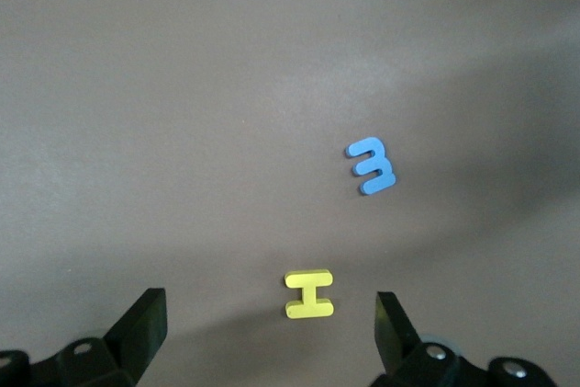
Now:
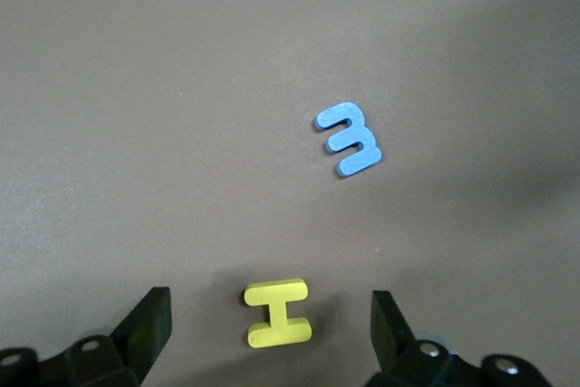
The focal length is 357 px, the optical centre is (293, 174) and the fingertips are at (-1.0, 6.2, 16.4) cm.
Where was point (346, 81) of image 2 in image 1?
[371, 119]
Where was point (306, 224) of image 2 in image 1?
[334, 229]
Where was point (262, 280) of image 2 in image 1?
[297, 268]
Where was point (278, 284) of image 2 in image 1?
[310, 273]
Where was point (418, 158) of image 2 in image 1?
[425, 182]
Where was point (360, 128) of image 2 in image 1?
[381, 158]
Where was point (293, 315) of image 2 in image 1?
[320, 296]
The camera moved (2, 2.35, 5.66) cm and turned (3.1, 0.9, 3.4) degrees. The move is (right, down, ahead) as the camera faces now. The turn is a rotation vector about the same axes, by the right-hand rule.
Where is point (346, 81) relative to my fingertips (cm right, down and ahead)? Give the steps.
Match in image 1: (371, 119)
Lens distortion: small
With the camera's turn undone = (371, 119) rotated by (-3.1, -0.9, -3.4) degrees = (362, 134)
Shift in y = 134 − 81 = 53 px
Pixels from centre = 134 − 174 = -40 px
Depth = (focal length × move down − pixels from centre × move ahead) / shift = (357 × 2.35 − (-40) × 5.66) / 53 = (838.95 − (-226.4)) / 53 = 1065.35 / 53 = 20.1 cm
Right of the camera = (x − centre x) × depth / focal length = (346 − 293) × 20.1 / 357 = 3.0 cm
Down from the camera = (y − centre y) × depth / focal length = (81 − 174) × 20.1 / 357 = -5.2 cm
From the fingertips = (right, down, depth) − fingertips = (3.0, -5.2, 20.1) − (-1.0, 6.2, 16.4) = (4.0, -11.4, 3.7) cm
Between the fingers? no
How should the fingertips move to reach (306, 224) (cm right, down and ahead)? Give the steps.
Match in image 1: (334, 229)
Lens distortion: small
With the camera's turn undone = (334, 229) rotated by (-3.1, -0.9, -3.4) degrees = (332, 246)
Shift in x = 332 − 306 = 26 px
Pixels from centre = 332 − 293 = 39 px
Depth = (focal length × move right − pixels from centre × move ahead) / shift = (357 × 2 − 39 × 5.66) / 26 = (714 − 220.74) / 26 = 493.26 / 26 = 19.0 cm
Right of the camera = (x − centre x) × depth / focal length = (306 − 293) × 19.0 / 357 = 0.7 cm
Down from the camera = (y − centre y) × depth / focal length = (224 − 174) × 19.0 / 357 = 2.7 cm
From the fingertips = (right, down, depth) − fingertips = (0.7, 2.7, 19.0) − (-1.0, 6.2, 16.4) = (1.7, -3.5, 2.6) cm
Between the fingers? no
